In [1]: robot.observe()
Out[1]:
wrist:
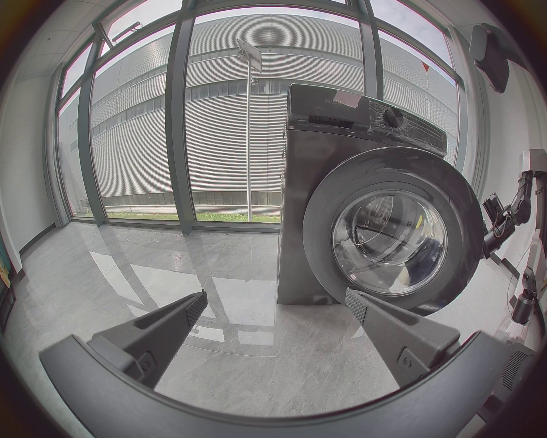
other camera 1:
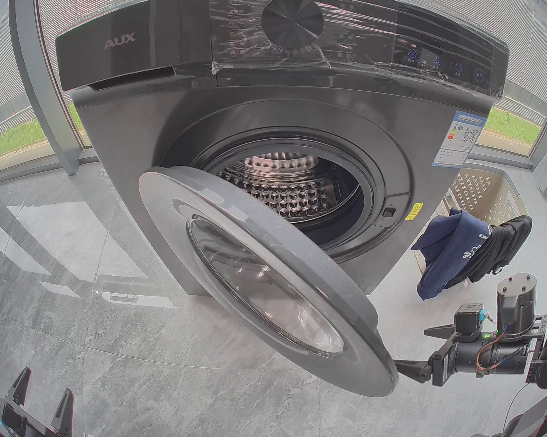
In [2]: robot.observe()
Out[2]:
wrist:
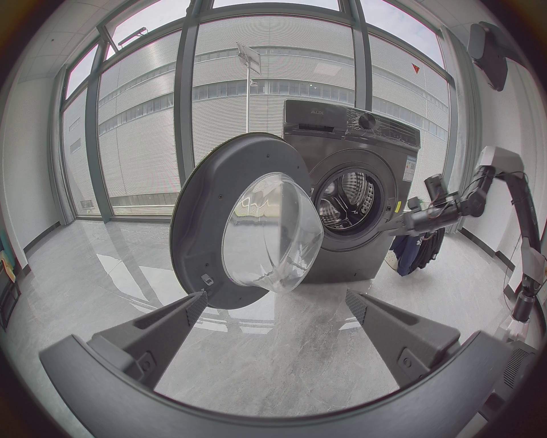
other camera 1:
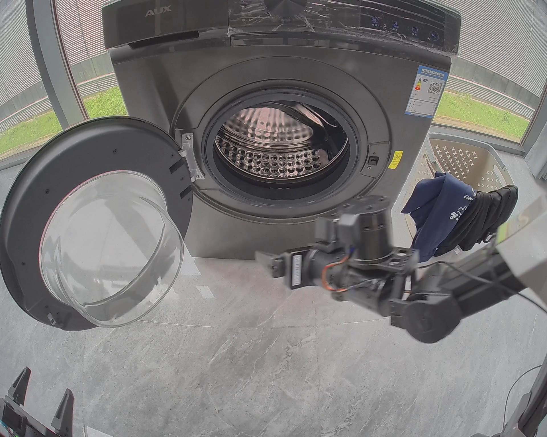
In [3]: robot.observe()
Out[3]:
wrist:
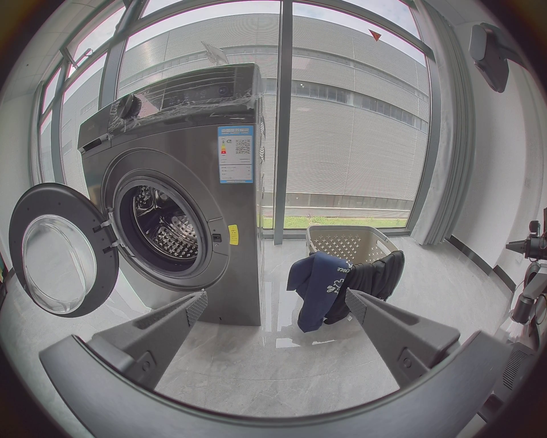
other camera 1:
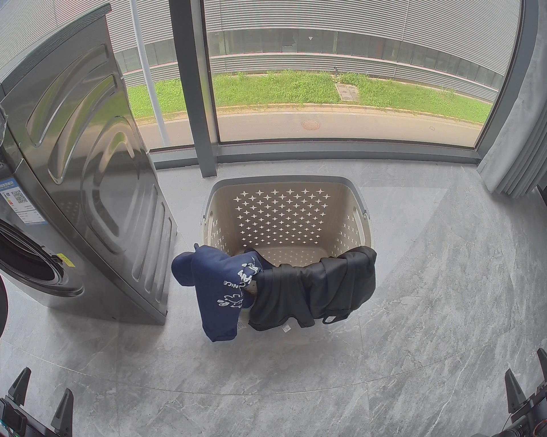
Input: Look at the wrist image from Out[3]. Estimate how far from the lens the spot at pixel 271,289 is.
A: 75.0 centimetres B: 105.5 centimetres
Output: A
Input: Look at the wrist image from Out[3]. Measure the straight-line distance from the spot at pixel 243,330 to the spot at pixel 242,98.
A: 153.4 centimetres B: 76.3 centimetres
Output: B
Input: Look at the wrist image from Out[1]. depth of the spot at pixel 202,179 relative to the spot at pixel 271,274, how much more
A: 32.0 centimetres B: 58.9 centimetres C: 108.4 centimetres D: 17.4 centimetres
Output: A
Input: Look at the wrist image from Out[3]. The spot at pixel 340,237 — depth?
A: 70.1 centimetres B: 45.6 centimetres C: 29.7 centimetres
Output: A
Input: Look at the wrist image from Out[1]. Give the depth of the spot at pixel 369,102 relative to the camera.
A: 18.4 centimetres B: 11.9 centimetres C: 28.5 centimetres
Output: C
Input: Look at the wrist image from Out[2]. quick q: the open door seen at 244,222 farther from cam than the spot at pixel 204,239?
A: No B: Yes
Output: B
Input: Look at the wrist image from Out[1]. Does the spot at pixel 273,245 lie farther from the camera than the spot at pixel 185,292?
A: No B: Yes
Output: B
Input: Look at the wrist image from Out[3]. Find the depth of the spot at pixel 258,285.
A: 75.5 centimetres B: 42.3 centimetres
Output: B
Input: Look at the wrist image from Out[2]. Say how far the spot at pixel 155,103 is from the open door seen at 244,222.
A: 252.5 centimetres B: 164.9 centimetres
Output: B
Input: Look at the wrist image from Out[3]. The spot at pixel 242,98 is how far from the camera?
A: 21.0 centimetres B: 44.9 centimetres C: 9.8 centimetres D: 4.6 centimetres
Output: A
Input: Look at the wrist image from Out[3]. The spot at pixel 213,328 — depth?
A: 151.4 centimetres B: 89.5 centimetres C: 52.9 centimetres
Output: C
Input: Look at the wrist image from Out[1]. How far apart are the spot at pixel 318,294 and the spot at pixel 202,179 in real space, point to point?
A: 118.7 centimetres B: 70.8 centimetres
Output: A
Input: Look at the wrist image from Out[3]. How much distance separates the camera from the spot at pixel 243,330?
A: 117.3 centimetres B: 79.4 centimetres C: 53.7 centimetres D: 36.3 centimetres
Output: C
